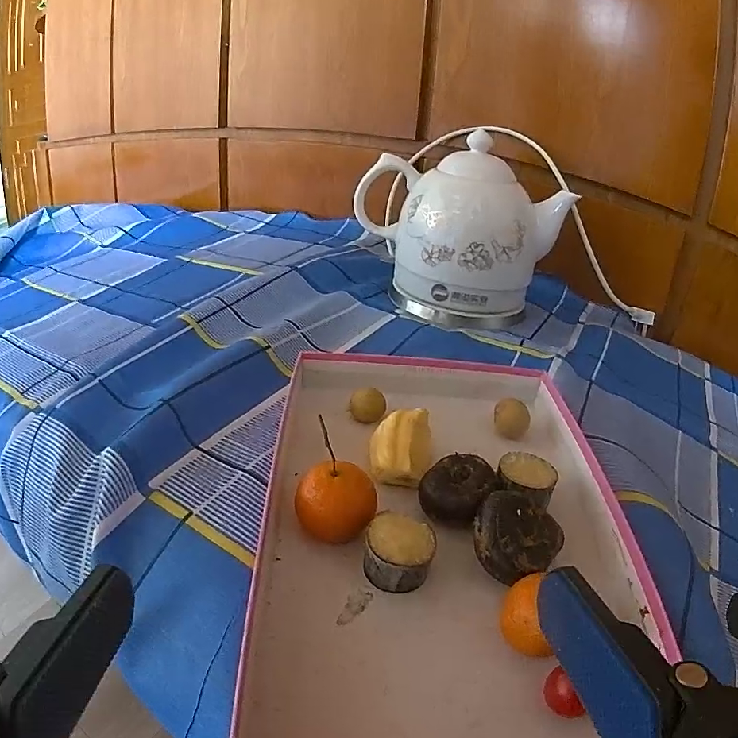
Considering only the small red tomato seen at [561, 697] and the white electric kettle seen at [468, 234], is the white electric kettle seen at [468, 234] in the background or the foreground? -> the background
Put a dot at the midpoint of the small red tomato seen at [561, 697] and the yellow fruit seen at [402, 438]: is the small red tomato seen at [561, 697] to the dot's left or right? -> right
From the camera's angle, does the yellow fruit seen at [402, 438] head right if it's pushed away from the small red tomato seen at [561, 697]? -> no
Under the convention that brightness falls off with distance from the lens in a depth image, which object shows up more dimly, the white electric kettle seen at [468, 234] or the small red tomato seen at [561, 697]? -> the white electric kettle
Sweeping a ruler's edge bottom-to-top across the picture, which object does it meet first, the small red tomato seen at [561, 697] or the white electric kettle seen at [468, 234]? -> the small red tomato
